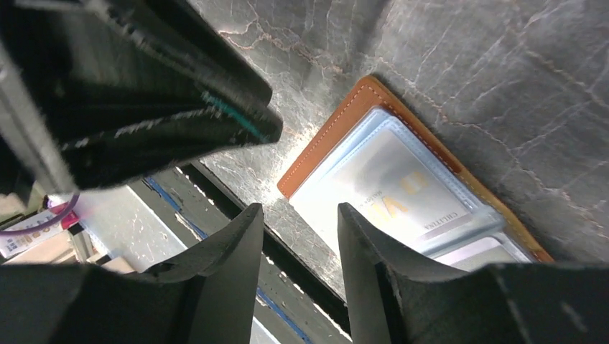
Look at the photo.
the point at (46,168) depth estimate (millimetres) ... 90
the point at (216,115) distance from viewpoint (millimetres) ... 115
depth order the point at (512,140) vs the point at (560,47) - farther ... point at (512,140)
depth at the point at (133,122) (millimetres) ... 98
the point at (94,161) depth (from camera) (millimetres) ... 106
the point at (479,30) camera distance (millimetres) ... 106
